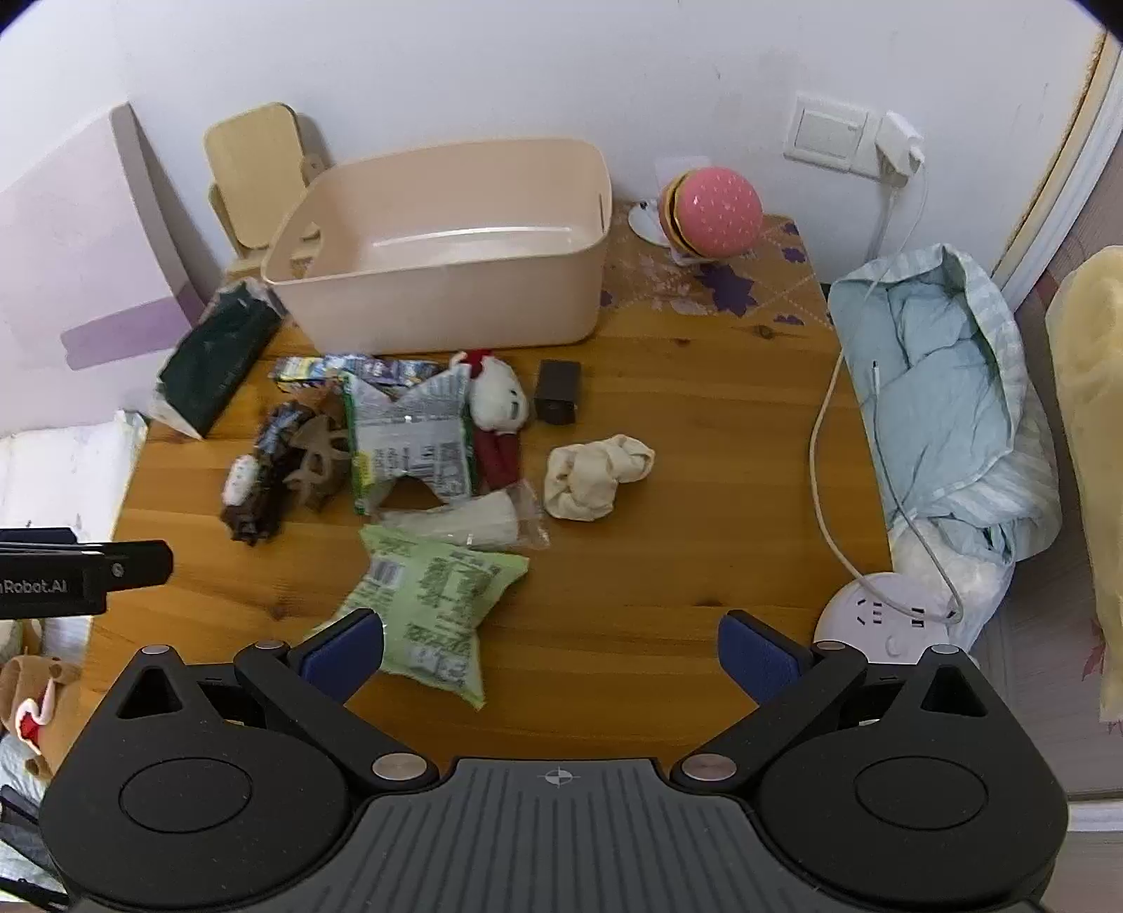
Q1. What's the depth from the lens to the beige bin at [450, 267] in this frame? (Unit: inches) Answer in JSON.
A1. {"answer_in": 14.2}

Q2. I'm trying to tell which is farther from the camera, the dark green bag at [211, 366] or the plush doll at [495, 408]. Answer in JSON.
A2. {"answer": "dark green bag"}

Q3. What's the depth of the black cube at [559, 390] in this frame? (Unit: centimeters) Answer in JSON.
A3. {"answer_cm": 40.0}

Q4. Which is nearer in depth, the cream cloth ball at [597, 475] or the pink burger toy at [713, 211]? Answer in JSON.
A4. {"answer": "cream cloth ball"}

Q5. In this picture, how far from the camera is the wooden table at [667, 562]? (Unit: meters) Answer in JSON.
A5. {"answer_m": 0.369}

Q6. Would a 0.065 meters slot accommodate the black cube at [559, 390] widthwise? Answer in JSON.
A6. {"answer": true}

